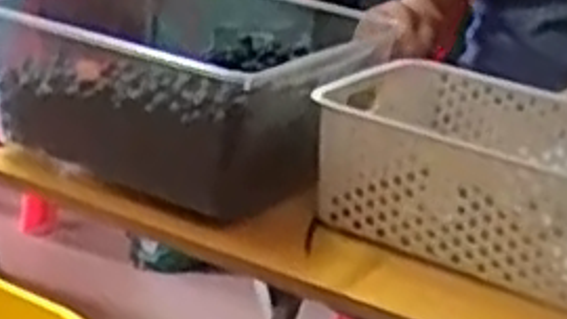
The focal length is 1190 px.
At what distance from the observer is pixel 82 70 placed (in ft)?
3.26

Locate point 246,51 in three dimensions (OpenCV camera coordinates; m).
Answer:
(-0.037, -0.110, 1.199)

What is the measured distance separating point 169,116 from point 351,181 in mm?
159

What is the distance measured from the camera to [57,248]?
1.93 m

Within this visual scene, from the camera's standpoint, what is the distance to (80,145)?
40.77 inches

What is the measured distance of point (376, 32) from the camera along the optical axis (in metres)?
1.13

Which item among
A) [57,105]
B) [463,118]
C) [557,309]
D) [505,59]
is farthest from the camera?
[505,59]

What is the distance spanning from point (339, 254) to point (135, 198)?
18.3 cm

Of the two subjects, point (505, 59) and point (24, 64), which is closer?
point (24, 64)

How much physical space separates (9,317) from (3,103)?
461 millimetres

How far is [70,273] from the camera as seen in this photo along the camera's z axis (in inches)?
76.69

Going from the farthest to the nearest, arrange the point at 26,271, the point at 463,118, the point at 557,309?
the point at 26,271 → the point at 463,118 → the point at 557,309

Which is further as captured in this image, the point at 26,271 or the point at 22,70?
the point at 26,271

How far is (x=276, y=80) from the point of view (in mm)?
982

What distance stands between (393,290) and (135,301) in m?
1.05

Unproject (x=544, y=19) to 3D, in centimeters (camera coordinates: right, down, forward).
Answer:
(35.4, -18.9, 160.5)

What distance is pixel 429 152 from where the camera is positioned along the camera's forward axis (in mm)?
937

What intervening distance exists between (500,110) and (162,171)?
32.7 centimetres

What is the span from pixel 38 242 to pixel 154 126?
39.79 inches

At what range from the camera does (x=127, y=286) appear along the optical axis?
6.376ft

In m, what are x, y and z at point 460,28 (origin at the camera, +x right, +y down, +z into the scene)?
(0.254, -0.188, 1.695)

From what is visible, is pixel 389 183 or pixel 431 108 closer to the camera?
pixel 389 183

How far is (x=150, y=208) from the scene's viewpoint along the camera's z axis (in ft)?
3.30
